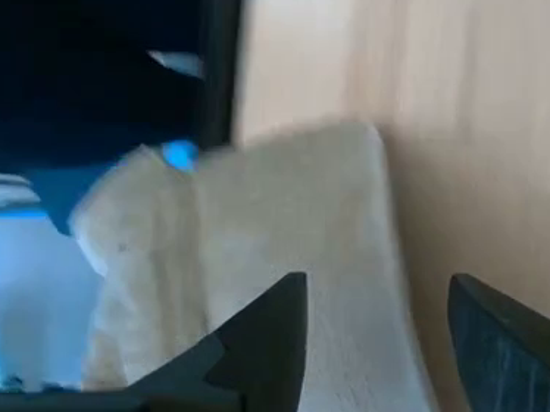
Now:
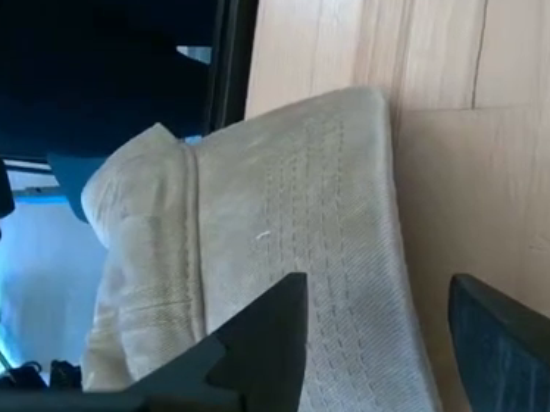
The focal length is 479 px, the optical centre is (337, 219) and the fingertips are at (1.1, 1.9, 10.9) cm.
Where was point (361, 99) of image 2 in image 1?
[358, 137]
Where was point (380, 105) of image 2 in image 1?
[376, 142]
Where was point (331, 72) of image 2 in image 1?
[326, 91]
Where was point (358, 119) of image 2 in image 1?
[356, 158]
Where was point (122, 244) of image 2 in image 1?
[122, 275]
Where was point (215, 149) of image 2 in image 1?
[212, 180]
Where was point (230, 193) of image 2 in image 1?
[231, 228]
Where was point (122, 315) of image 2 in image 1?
[122, 345]
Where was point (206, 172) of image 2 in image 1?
[204, 204]
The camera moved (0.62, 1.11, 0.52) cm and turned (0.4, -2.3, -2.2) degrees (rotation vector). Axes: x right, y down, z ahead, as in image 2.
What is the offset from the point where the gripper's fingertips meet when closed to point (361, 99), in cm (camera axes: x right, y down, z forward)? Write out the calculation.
Same point in image 1: (358, 137)
Lens distortion: small
Without the rotation = (358, 137) rotated by (-0.4, 2.3, 2.2) degrees = (380, 141)
Shift in y = 141 − 99 = 42 px
Pixels from centre = 141 − 219 = -78 px
Depth = (focal length × move down − pixels from centre × move ahead) / shift = (479 × 1.11 − (-78) × 0.52) / 42 = (531.69 − (-40.56)) / 42 = 572.25 / 42 = 13.6 cm
Right of the camera = (x − centre x) × depth / focal length = (361 − 337) × 13.6 / 479 = 0.7 cm
Down from the camera = (y − centre y) × depth / focal length = (99 − 219) × 13.6 / 479 = -3.4 cm
From the fingertips = (right, down, depth) − fingertips = (0.7, -3.4, 13.6) − (1.1, 1.9, 10.9) = (-0.4, -5.3, 2.7) cm
If I closed now, would that point be between the fingertips? no
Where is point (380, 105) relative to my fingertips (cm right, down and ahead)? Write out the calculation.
Same point in image 1: (376, 142)
Lens distortion: small
Without the rotation = (376, 142) rotated by (-0.4, 2.3, 2.2) degrees = (398, 147)
Shift in y = 147 − 105 = 42 px
Pixels from centre = 147 − 219 = -72 px
Depth = (focal length × move down − pixels from centre × move ahead) / shift = (479 × 1.11 − (-72) × 0.52) / 42 = (531.69 − (-37.44)) / 42 = 569.13 / 42 = 13.6 cm
Right of the camera = (x − centre x) × depth / focal length = (380 − 337) × 13.6 / 479 = 1.2 cm
Down from the camera = (y − centre y) × depth / focal length = (105 − 219) × 13.6 / 479 = -3.2 cm
From the fingertips = (right, down, depth) − fingertips = (1.2, -3.2, 13.6) − (1.1, 1.9, 10.9) = (0.1, -5.1, 2.7) cm
If I closed now, would that point be between the fingertips? no
